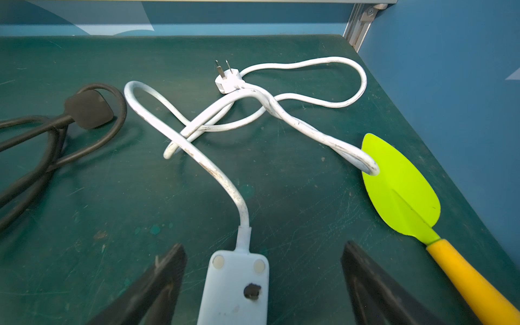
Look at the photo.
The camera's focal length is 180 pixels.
Which horizontal and vertical shift centers the end effector on the white plug at (228, 81)? Tell me briefly.
=> Roughly 4.6 centimeters to the left and 5.8 centimeters up.
